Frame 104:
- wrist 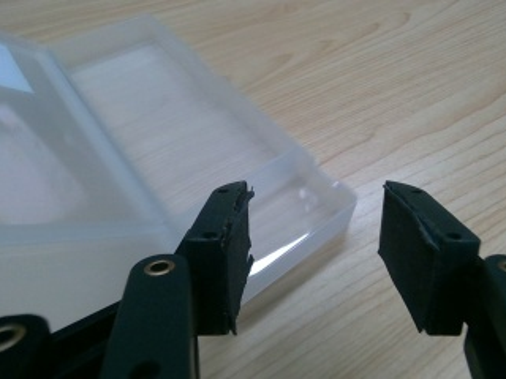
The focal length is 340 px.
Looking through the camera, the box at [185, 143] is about 0.201 meters away.
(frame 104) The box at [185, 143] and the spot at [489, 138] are 0.177 meters apart.
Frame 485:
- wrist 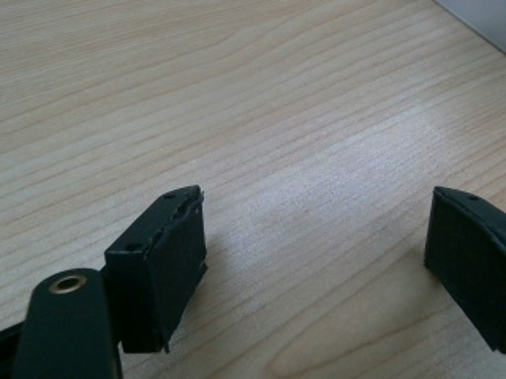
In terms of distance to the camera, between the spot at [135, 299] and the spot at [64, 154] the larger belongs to the spot at [64, 154].
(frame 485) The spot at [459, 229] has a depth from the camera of 0.073 meters.
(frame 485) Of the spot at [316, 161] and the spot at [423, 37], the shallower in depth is the spot at [316, 161].
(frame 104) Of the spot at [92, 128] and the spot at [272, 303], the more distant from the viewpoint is the spot at [92, 128].
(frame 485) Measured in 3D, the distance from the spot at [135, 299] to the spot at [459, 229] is 0.070 meters.
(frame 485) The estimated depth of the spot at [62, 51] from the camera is 0.159 meters.
